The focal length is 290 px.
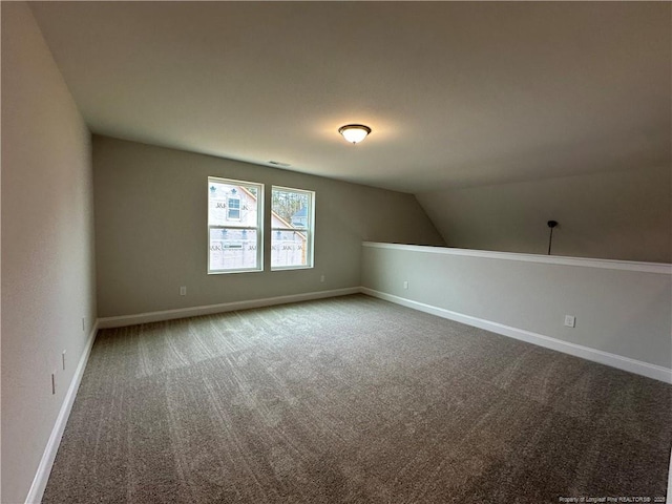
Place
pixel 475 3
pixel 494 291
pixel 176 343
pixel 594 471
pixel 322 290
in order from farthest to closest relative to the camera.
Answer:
pixel 322 290 → pixel 494 291 → pixel 176 343 → pixel 594 471 → pixel 475 3

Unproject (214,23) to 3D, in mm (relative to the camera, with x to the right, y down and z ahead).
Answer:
(-615, -1157, 1462)

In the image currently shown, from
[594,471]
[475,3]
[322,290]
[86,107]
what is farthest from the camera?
[322,290]

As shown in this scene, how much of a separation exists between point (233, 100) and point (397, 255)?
12.0 feet

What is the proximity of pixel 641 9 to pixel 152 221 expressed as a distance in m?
4.49

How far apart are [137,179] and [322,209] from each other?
2.82m

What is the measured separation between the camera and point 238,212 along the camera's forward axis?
14.6ft

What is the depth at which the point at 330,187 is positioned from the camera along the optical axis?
539 cm

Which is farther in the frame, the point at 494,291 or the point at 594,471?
the point at 494,291

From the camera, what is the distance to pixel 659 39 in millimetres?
1439

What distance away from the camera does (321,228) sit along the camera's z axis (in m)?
5.31

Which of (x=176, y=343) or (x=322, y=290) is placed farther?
(x=322, y=290)

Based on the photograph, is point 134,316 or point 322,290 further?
point 322,290

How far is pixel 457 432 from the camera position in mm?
1863

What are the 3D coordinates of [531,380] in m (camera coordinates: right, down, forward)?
(1.72, 1.13, 2.54)

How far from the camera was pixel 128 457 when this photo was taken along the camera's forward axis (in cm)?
160

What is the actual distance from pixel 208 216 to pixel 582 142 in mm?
4560

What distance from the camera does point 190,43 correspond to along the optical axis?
162cm

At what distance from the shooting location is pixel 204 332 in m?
3.47

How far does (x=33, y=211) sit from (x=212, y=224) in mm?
2800

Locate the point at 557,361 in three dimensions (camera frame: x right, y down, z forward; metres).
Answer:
(2.24, 1.11, 2.93)

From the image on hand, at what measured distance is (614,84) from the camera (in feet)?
6.15

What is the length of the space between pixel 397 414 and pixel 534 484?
0.81 metres
